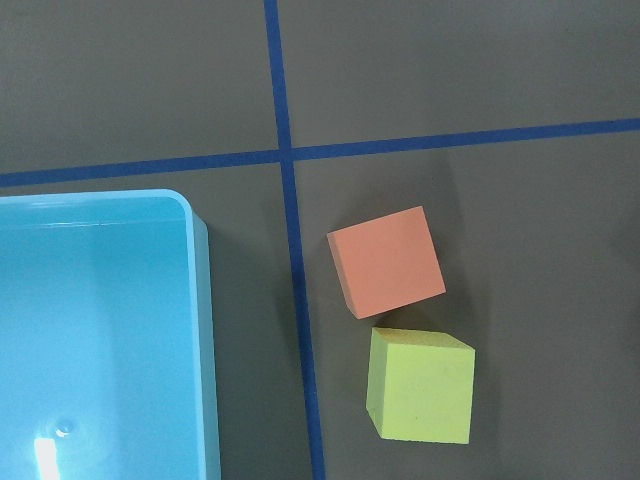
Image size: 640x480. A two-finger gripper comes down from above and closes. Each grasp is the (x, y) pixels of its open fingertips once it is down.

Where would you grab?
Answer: [[325, 276], [435, 244]]

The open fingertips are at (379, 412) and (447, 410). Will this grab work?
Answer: No

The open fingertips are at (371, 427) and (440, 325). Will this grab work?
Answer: Yes

